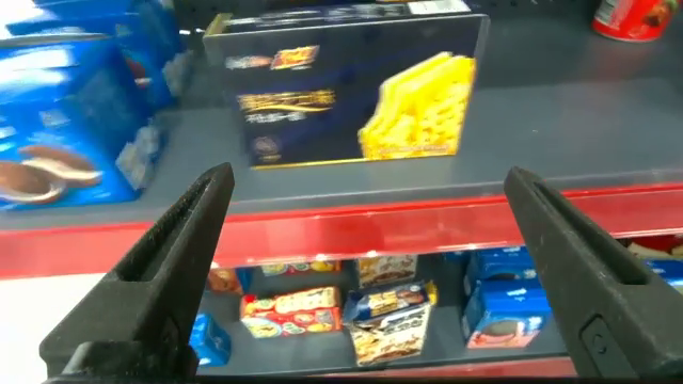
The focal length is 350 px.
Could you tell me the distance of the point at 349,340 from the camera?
575 mm

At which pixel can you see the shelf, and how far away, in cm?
(427,208), 25.2 cm

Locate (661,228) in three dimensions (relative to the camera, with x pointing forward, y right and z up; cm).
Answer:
(26.0, 24.0, -2.4)

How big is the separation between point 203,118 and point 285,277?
40.0cm

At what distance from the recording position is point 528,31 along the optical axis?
1.335 ft

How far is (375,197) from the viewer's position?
0.253 m

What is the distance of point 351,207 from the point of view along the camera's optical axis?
25.3cm

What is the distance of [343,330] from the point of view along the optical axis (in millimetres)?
587

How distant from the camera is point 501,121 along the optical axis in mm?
299

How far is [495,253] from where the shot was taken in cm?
53.2

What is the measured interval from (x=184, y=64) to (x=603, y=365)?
40.6 cm

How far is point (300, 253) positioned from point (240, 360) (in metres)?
0.408

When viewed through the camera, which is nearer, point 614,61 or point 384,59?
point 384,59

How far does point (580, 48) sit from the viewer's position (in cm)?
37.5

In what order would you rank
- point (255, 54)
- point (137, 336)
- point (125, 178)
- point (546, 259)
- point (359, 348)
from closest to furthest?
point (137, 336) < point (546, 259) < point (255, 54) < point (125, 178) < point (359, 348)

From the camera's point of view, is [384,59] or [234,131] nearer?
[384,59]

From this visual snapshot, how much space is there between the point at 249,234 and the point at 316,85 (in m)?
0.114

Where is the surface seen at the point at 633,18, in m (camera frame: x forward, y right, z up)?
(0.364, 0.305, 0.187)
